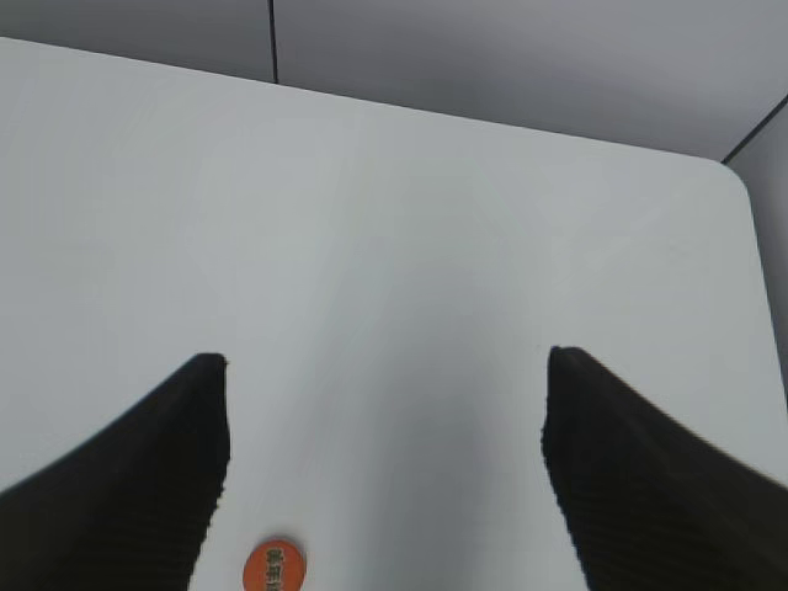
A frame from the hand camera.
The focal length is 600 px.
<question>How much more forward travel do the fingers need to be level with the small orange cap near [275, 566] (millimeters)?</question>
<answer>102 mm.</answer>
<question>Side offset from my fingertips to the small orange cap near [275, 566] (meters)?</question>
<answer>Left 0.052 m.</answer>
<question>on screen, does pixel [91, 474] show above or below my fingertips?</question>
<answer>Below.</answer>
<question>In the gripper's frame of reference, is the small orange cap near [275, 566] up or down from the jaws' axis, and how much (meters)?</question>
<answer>Down 0.168 m.</answer>
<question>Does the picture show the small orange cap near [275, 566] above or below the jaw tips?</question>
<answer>Below.</answer>
